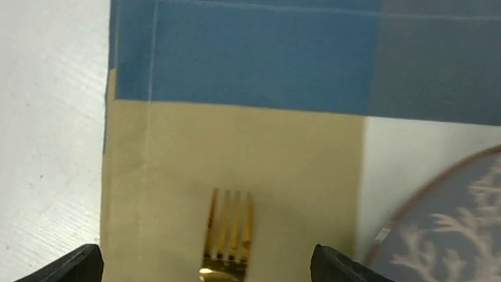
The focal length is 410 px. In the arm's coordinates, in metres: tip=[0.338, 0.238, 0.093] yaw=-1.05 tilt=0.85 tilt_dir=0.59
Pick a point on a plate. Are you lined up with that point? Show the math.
Plate: at (461, 244)
Going straight down, the gripper lands at: (219, 232)
Gap right in the picture ~ 0.129 m
Gap up in the picture ~ -0.006 m
Picture right, in the arm's axes = (cos(yaw), sin(yaw)) = (cos(-1.05), sin(-1.05)) = (0.498, -0.867)
Picture up, in the arm's axes = (-sin(yaw), cos(yaw)) = (0.867, 0.498)
Move = gap right * picture right + gap up * picture up = 0.129 * (0.498, -0.867) + (-0.006) * (0.867, 0.498) = (0.059, -0.115) m
New position = tip + move = (0.338, 0.238) + (0.059, -0.115) = (0.397, 0.123) m
Distance to move = sqrt(0.059**2 + (-0.115)**2) = 0.129 m
Lined up (within 0.02 m)? 0.129 >= 0.02, so no
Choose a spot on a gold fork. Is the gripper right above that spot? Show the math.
Gold fork: at (222, 273)
Going straight down, the gripper lands at: (219, 232)
Gap right in the picture ~ 0.002 m
Gap up in the picture ~ -0.023 m
Picture right, in the arm's axes = (cos(yaw), sin(yaw)) = (cos(-1.05), sin(-1.05)) = (0.498, -0.867)
Picture up, in the arm's axes = (-sin(yaw), cos(yaw)) = (0.867, 0.498)
Move = gap right * picture right + gap up * picture up = 0.002 * (0.498, -0.867) + (-0.023) * (0.867, 0.498) = (-0.019, -0.013) m
New position = tip + move = (0.338, 0.238) + (-0.019, -0.013) = (0.319, 0.225) m
Distance to move = sqrt((-0.019)**2 + (-0.013)**2) = 0.023 m
Lined up (within 0.02 m)? 0.023 >= 0.02, so no
